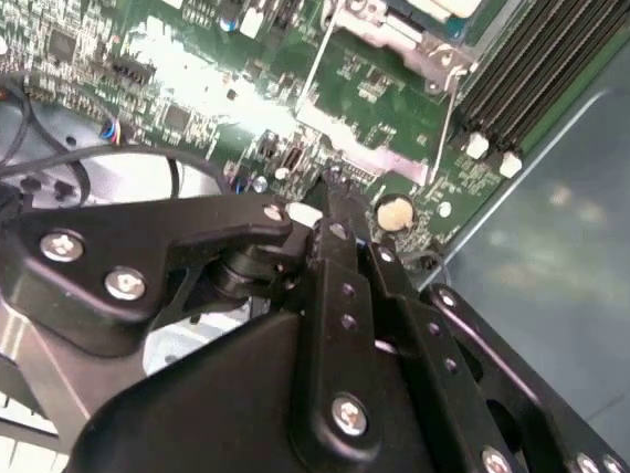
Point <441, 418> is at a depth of 7 centimeters.
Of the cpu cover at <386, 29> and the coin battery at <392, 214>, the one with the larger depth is the coin battery.
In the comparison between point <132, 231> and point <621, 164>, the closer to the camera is point <132, 231>.
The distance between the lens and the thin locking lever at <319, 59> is 20 centimeters.
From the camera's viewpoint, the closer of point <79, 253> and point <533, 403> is point <79, 253>.
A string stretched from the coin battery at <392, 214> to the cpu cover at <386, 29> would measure 9 centimeters.
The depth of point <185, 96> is 21 centimeters.
